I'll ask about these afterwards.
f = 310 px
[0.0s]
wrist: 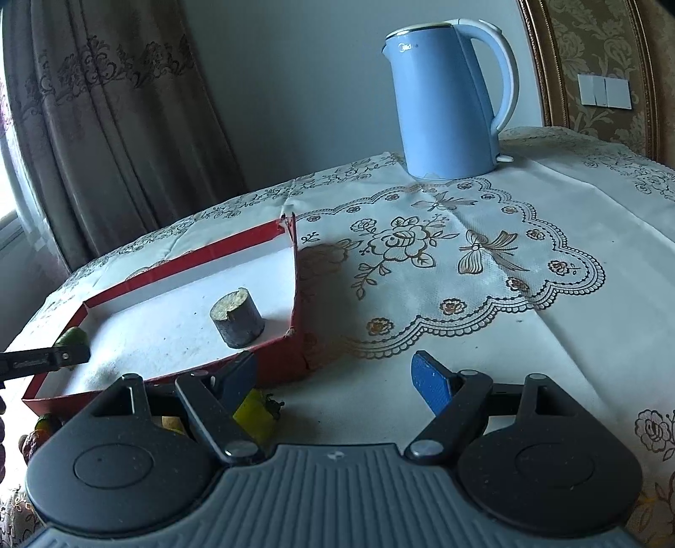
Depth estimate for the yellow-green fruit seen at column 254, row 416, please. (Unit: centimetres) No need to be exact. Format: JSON {"estimate_cm": 13}
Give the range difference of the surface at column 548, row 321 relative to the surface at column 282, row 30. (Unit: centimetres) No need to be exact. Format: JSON {"estimate_cm": -75}
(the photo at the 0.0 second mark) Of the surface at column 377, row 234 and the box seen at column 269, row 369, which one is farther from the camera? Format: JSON {"estimate": "surface at column 377, row 234"}
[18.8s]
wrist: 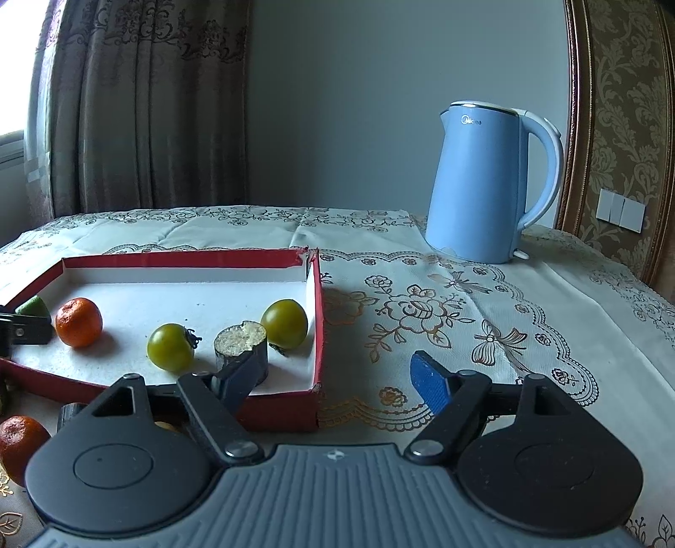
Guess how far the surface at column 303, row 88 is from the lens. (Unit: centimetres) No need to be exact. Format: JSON {"estimate_cm": 109}
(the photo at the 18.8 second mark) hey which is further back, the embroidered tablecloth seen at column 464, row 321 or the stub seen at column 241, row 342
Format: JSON {"estimate": "embroidered tablecloth"}
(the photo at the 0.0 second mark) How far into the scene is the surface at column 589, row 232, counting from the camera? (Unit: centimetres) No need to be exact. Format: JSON {"estimate_cm": 22}
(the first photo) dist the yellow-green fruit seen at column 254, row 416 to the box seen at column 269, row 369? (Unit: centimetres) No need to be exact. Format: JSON {"estimate_cm": 5}
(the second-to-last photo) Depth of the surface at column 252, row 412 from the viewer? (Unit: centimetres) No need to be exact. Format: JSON {"estimate_cm": 13}
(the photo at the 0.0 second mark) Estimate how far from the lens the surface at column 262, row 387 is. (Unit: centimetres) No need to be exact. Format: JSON {"estimate_cm": 19}
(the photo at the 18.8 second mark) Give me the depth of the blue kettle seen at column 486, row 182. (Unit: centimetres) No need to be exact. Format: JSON {"estimate_cm": 39}
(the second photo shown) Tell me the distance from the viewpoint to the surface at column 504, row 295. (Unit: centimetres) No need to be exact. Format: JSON {"estimate_cm": 33}
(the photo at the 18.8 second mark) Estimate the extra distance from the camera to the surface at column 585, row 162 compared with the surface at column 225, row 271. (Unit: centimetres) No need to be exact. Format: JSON {"estimate_cm": 32}
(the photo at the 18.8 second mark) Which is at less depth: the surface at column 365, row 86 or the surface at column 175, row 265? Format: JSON {"estimate": "surface at column 175, row 265"}
